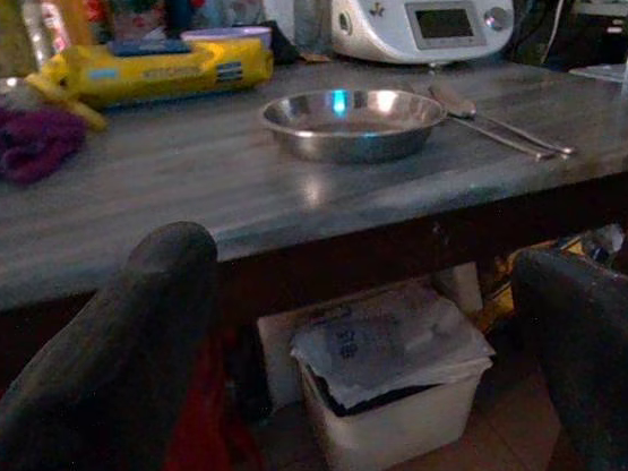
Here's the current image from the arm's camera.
- Which one is more distant from the lens: the white bin at (387, 391) or the spot at (309, 95)? Return JSON.
- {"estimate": "white bin at (387, 391)"}
- How far away from the viewer does the spot at (356, 282) sit? Measure in centimeters. Return JSON.
- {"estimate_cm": 31.1}
- Please identify which of the spot at (609, 463) and the spot at (360, 186) is nearest the camera. Return JSON.
- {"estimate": "spot at (609, 463)"}
- Tell me the distance between the camera and the spot at (32, 142). Measure in centimeters. Return JSON.
- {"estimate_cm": 37.0}
- How far apart are the white bin at (387, 391) and the spot at (433, 314) in real space, point to point? Measure in centimeters. Return JSON.
- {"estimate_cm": 19.4}
- How far from the camera would you say the spot at (433, 314) is? Measure in centimeters. Return JSON.
- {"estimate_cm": 87.7}
